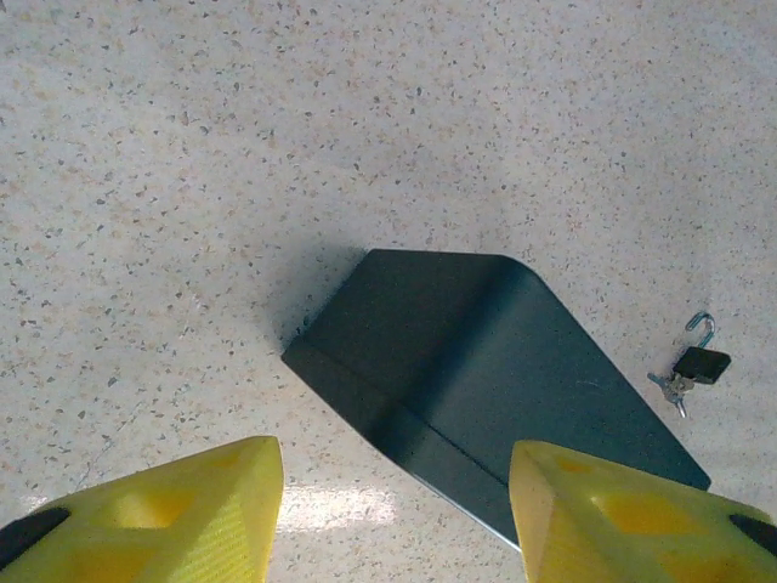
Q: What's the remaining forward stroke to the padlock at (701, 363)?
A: 25.0 centimeters more.
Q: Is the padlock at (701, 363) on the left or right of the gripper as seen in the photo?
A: Right, judging by the image.
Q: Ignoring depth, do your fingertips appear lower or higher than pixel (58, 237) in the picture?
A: The fingertips are lower in the picture.
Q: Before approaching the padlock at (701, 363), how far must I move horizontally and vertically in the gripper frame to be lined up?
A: You'd move 24.9 centimeters to the right and 15.3 centimeters down.
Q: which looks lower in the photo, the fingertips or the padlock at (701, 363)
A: In the photo, the fingertips appear lower than the padlock at (701, 363).
